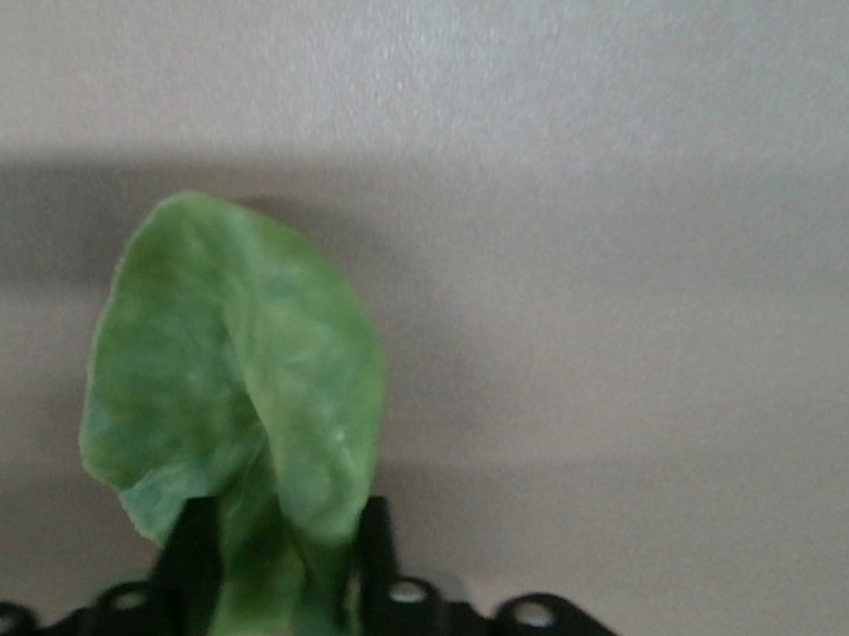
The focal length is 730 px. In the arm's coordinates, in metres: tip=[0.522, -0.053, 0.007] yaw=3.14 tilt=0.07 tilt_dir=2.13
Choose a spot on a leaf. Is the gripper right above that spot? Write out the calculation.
Leaf: at (236, 380)
Where the gripper would land: (286, 533)
Error right in the picture ≈ -0.009 m
Error up in the picture ≈ 0.039 m
Picture right, in the arm's axes = (cos(yaw), sin(yaw)) = (cos(3.14), sin(3.14)) = (-1.000, 0.002)
Picture up, in the arm's axes = (-sin(yaw), cos(yaw)) = (-0.002, -1.000)
Move = error right × picture right + error up × picture up = -0.009 × (-1.000, 0.002) + 0.039 × (-0.002, -1.000) = (0.009, -0.039) m
Target = tip + move = (0.522, -0.053) + (0.009, -0.039) = (0.531, -0.092) m
Distance to move = √(0.009² + (-0.039)²) = 0.040 m
Lined up (within 0.02 m)? 0.040 ≥ 0.02, so no
